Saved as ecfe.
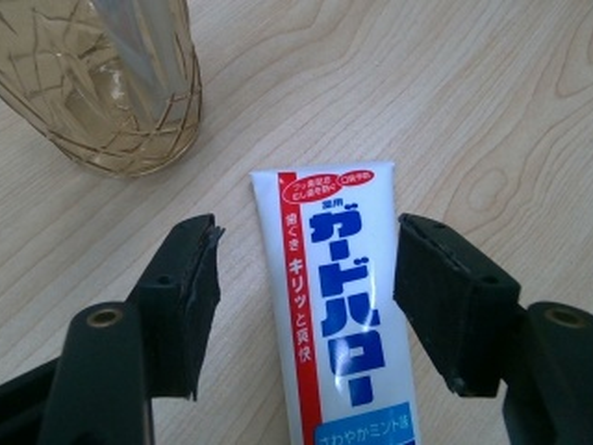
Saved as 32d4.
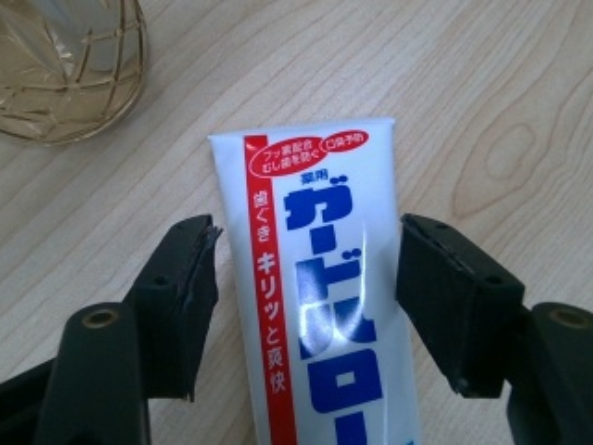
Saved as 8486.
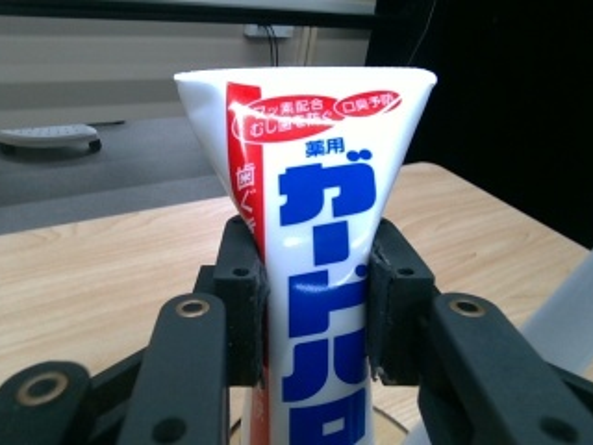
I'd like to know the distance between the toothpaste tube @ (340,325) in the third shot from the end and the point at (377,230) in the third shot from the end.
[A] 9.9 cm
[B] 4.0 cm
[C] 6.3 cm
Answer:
B
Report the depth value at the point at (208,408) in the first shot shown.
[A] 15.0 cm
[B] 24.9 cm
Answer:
A
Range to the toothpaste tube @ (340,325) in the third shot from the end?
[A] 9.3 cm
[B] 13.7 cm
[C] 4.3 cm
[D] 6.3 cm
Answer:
B
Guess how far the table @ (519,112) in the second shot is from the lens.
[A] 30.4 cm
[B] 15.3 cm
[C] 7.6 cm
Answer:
B
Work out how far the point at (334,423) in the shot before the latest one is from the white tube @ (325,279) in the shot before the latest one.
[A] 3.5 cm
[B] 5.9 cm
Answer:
A
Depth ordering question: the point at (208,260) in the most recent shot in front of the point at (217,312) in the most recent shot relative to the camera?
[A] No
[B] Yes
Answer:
A
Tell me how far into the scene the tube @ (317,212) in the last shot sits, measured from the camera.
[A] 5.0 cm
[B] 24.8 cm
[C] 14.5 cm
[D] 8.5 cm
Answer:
D
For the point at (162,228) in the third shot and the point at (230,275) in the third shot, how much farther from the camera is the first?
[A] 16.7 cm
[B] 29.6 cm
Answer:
B
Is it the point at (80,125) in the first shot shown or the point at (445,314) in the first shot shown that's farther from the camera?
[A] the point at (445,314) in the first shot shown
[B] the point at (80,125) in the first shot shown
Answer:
B
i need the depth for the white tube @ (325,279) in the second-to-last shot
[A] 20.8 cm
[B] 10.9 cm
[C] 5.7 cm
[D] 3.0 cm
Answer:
B
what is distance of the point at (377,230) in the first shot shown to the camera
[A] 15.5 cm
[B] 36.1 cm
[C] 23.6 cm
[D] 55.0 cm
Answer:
A
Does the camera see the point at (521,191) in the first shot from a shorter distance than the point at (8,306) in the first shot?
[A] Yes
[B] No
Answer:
B
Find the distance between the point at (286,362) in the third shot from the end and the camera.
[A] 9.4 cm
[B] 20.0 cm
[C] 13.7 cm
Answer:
C
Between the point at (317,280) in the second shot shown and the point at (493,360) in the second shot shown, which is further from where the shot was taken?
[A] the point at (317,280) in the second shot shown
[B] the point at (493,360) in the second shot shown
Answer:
A
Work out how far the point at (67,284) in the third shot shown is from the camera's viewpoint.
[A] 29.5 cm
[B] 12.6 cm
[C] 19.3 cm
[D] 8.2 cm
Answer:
A
